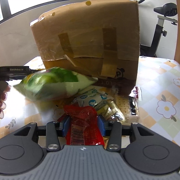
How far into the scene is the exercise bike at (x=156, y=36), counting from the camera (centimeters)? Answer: 66.0 cm
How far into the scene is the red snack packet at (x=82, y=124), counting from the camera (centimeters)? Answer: 12.9 cm
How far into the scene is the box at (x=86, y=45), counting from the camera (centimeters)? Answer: 21.6 cm
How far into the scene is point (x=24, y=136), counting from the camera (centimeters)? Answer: 5.8 cm
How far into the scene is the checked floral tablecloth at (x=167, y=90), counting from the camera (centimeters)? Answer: 23.6 cm
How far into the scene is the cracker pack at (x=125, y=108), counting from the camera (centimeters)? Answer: 19.1 cm
